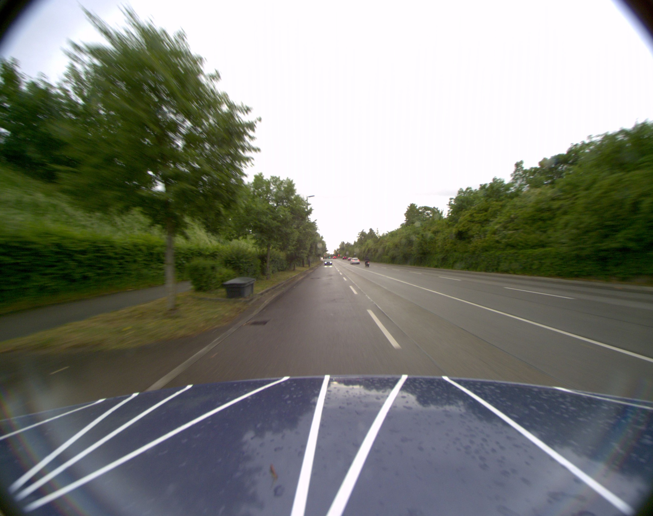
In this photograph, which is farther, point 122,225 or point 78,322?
point 122,225

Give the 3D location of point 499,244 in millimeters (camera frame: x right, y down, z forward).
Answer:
(12244, -1128, 16357)

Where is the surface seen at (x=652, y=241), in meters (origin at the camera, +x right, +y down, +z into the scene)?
(11.65, -0.67, 8.23)

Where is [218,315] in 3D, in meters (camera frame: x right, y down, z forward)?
(-3.00, 1.50, 6.30)

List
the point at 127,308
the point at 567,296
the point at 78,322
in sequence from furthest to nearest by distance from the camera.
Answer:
1. the point at 567,296
2. the point at 127,308
3. the point at 78,322

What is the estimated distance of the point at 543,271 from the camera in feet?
40.3

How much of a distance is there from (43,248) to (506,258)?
834 inches

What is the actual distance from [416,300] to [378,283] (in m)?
5.92

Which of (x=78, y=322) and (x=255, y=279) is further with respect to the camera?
(x=255, y=279)

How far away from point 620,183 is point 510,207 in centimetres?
807

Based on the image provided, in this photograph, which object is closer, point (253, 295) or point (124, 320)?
point (124, 320)

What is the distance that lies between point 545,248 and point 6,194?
85.4ft

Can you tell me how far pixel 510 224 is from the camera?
54.2 ft

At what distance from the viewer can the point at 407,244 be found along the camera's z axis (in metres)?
34.2

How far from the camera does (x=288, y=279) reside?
15.2 metres

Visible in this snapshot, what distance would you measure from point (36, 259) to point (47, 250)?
335 mm

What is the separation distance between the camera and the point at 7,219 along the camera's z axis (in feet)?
25.8

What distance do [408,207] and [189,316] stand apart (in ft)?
262

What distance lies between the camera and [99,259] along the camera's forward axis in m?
7.58

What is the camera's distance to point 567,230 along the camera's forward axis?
39.4ft

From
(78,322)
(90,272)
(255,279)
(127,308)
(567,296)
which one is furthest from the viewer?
(255,279)

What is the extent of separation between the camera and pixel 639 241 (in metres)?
8.43

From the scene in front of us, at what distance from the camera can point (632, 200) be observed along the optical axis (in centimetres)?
849
